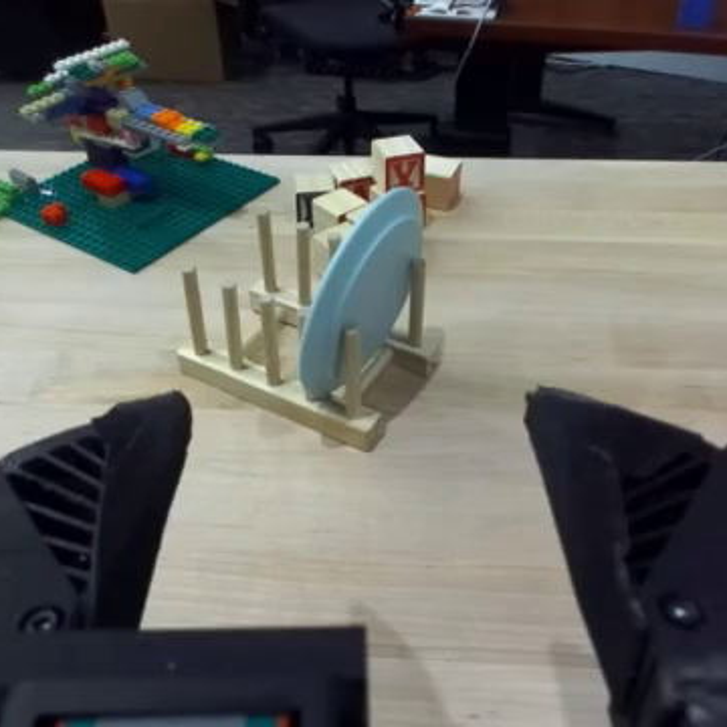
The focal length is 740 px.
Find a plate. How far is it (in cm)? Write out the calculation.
Pixel: (360, 295)
Edge pixels: (321, 396), (404, 188)
Size in the image = √((404 − 321)² + (396 − 188)²) = 224 px
Actual size ≈ 10.8 cm
Depth = focal length × actual size ÷ size in the image = 740 × 10.8 ÷ 224 = 35.7 cm
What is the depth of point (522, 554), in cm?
33.3
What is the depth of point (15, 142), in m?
2.566
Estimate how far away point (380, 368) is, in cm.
41.8
